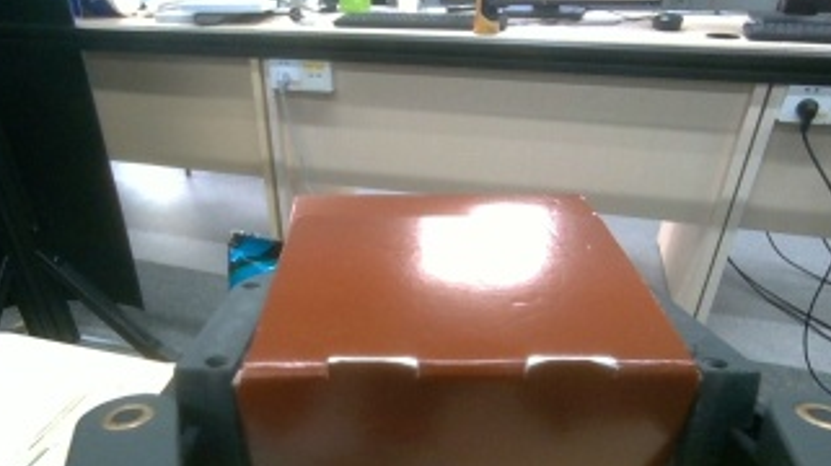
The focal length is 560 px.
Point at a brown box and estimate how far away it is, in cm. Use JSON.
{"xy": [467, 379], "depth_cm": 6.6}
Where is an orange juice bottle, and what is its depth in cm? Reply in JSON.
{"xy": [482, 16], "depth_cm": 125.8}
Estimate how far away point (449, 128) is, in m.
1.411
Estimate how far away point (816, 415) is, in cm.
6.6
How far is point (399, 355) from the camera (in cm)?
6.6
